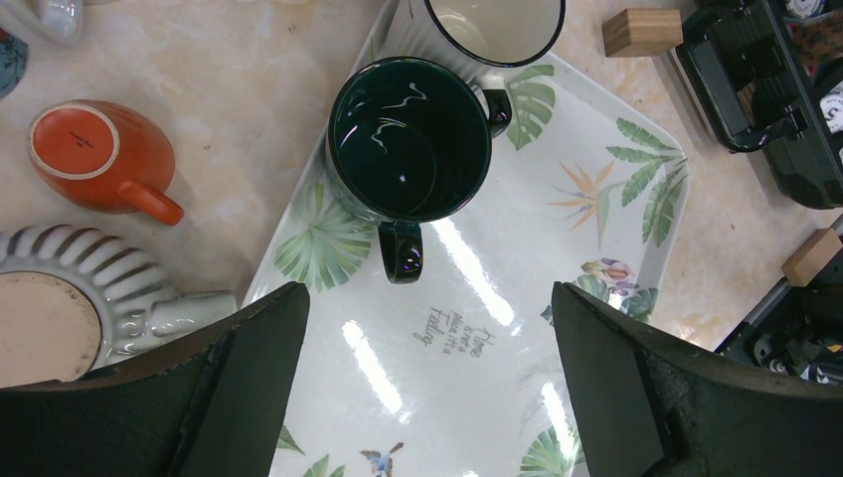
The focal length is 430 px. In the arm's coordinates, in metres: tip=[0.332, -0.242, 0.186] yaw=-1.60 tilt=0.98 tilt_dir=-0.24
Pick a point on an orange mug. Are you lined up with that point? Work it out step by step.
Orange mug: pixel (100, 151)
Spot straight below the gripper: (358, 281)
Offset right in the image ≈ -0.139 m
Offset up in the image ≈ 0.066 m
Image right, in the arm's axes = (cos(yaw), sin(yaw)) = (cos(-1.60), sin(-1.60)) = (-0.029, -1.000)
Image up, in the arm's axes = (-sin(yaw), cos(yaw)) = (1.000, -0.029)
Move = offset right · image right + offset up · image up = -0.139 · (-0.029, -1.000) + 0.066 · (1.000, -0.029) = (0.070, 0.137) m
New position = tip + move = (0.332, -0.242) + (0.070, 0.137) = (0.402, -0.105) m
Length of the move = √(0.070² + 0.137²) = 0.154 m
Lined up (within 0.02 m)? 0.154 ≥ 0.02, so no
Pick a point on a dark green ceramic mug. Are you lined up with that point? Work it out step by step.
Dark green ceramic mug: pixel (408, 148)
Spot straight below the gripper: (358, 281)
Offset right in the image ≈ 0.031 m
Offset up in the image ≈ 0.094 m
Image right, in the arm's axes = (cos(yaw), sin(yaw)) = (cos(-1.60), sin(-1.60)) = (-0.029, -1.000)
Image up, in the arm's axes = (-sin(yaw), cos(yaw)) = (1.000, -0.029)
Move = offset right · image right + offset up · image up = 0.031 · (-0.029, -1.000) + 0.094 · (1.000, -0.029) = (0.093, -0.034) m
New position = tip + move = (0.332, -0.242) + (0.093, -0.034) = (0.425, -0.276) m
Length of the move = √(0.093² + (-0.034)²) = 0.099 m
Lined up (within 0.02 m)? 0.099 ≥ 0.02, so no
